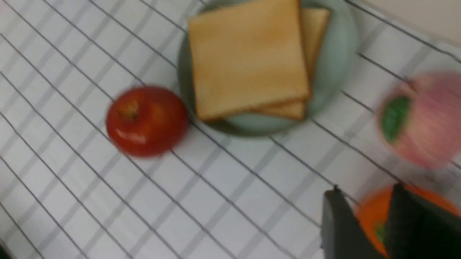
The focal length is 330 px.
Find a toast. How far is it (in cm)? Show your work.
Pixel: (245, 38)
Endpoints: (192, 65), (303, 51)
Apparent size = sqrt((303 - 192)**2 + (65 - 51)**2) = 112 px
True size ~ 11.5 cm
Depth = focal length * true size / apparent size = 330 * 11.5 / 112 = 33.9 cm
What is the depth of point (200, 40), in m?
0.347
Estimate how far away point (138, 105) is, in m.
0.311
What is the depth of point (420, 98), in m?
0.247
